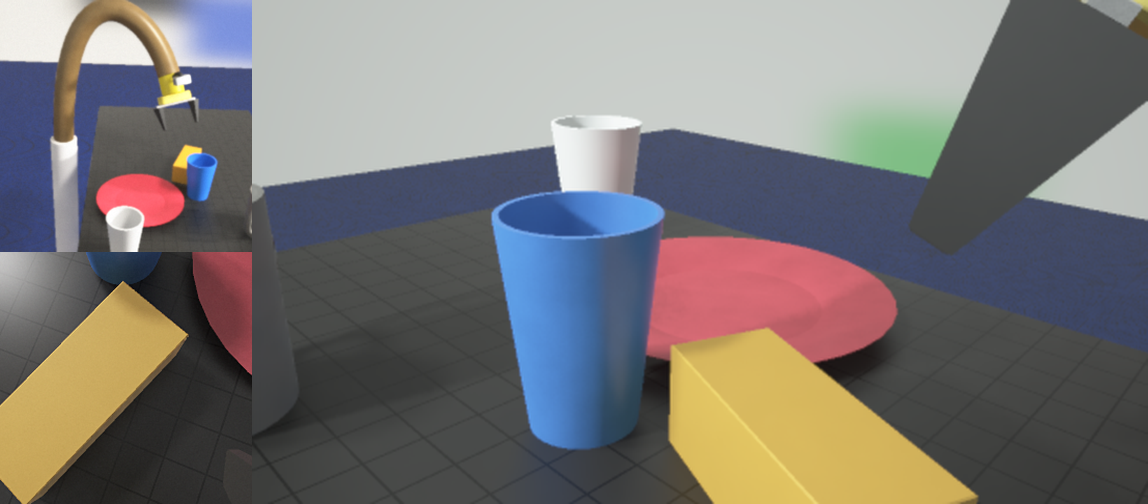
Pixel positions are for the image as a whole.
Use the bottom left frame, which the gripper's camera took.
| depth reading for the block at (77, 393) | 0.22 m |
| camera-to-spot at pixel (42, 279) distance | 0.29 m |
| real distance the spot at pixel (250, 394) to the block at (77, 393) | 0.13 m |
